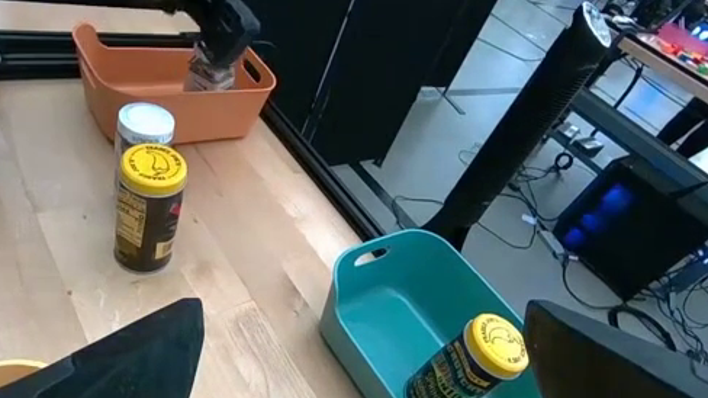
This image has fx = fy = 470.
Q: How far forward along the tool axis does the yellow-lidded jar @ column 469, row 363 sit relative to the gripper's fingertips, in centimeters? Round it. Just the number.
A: 20
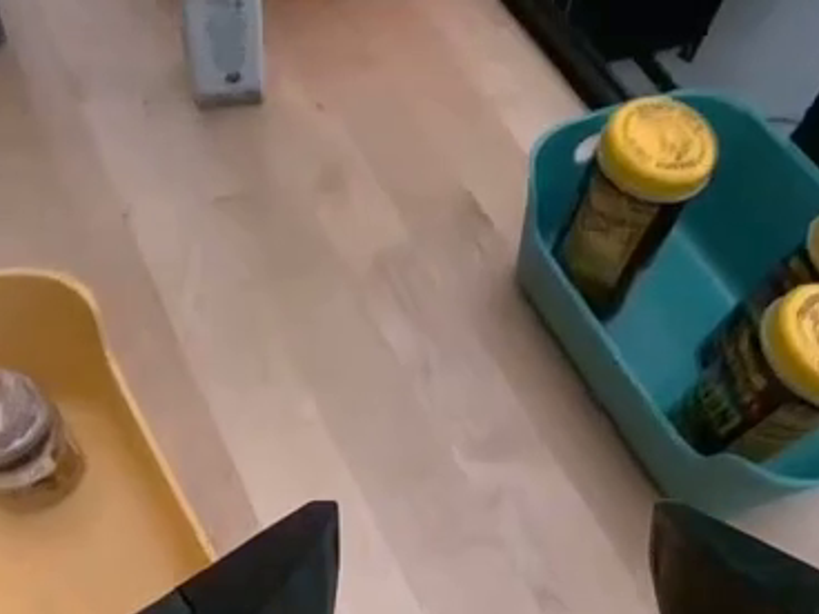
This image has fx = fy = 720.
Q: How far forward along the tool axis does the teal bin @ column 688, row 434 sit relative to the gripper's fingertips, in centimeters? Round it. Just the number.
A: 21
